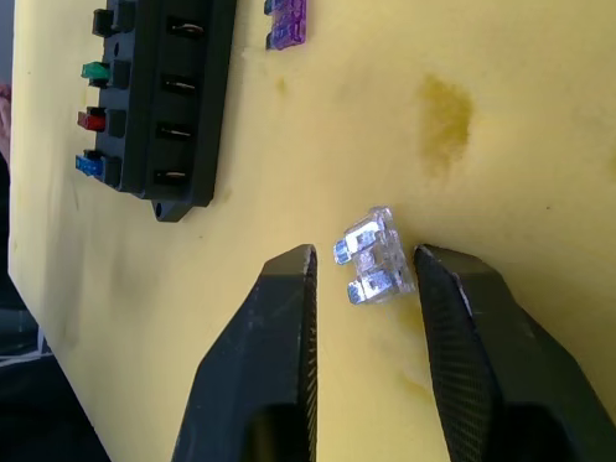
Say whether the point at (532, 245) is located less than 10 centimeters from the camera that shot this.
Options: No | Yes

Yes

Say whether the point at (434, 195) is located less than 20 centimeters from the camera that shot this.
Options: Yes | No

Yes

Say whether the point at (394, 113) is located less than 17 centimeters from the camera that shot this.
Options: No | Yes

Yes

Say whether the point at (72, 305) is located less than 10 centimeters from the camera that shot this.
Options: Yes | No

No

